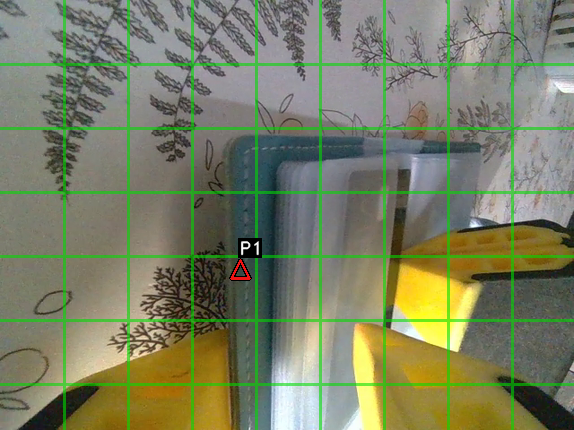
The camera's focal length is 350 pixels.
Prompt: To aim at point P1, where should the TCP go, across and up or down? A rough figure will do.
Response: 1 in left and 1 in up.

